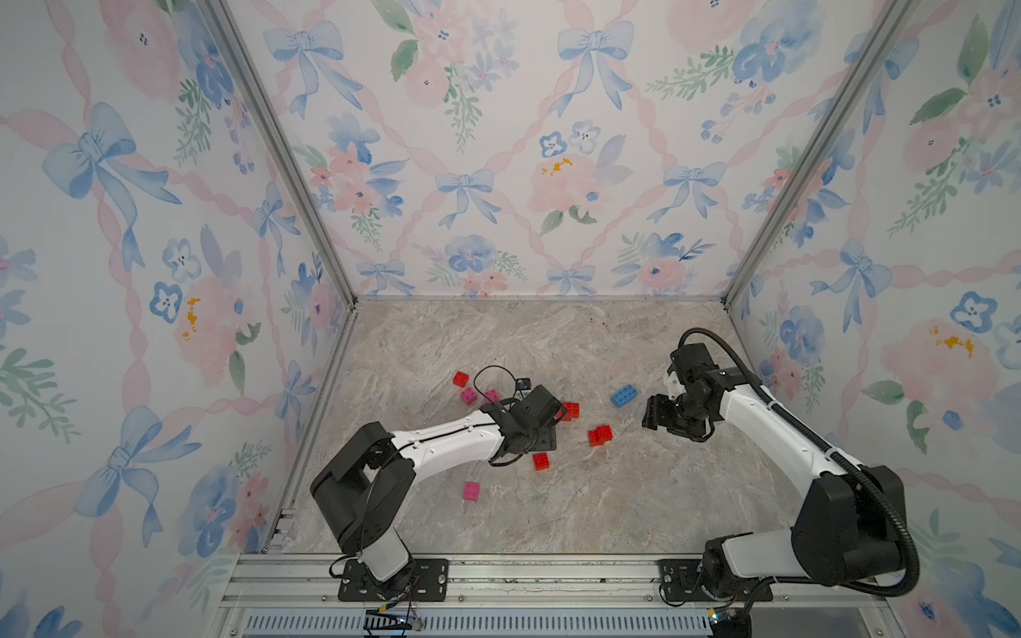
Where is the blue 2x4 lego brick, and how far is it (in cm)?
(624, 396), 99.3 cm
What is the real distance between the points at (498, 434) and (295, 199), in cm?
78.7
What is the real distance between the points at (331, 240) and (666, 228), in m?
0.92
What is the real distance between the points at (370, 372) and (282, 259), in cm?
34.4
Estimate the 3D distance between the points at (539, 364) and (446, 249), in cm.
42.0
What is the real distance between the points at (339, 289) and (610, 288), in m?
0.83
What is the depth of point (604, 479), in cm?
88.4
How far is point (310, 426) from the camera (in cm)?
101.1
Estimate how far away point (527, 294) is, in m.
1.26
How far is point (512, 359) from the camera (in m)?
1.09
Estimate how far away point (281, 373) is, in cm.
92.1
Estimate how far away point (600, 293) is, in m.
1.27
